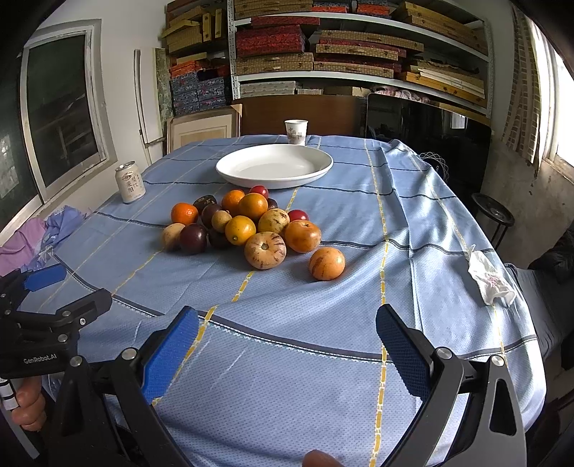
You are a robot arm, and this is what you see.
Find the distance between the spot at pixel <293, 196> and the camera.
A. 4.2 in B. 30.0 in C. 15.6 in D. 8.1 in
C
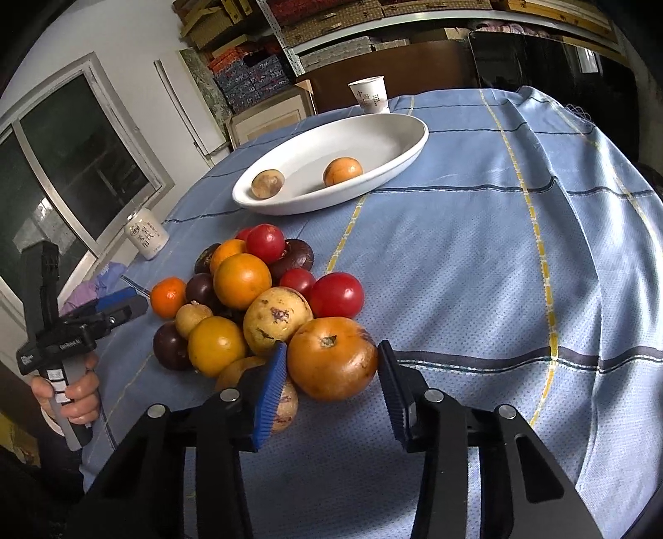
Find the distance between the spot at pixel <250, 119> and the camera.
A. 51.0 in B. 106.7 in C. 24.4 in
A
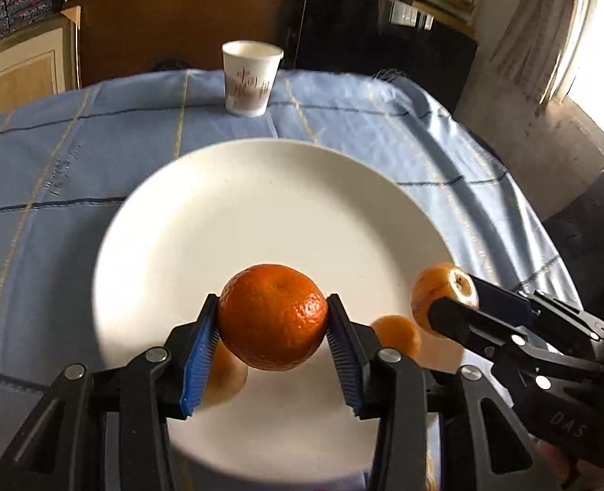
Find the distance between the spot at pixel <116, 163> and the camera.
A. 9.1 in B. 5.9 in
A
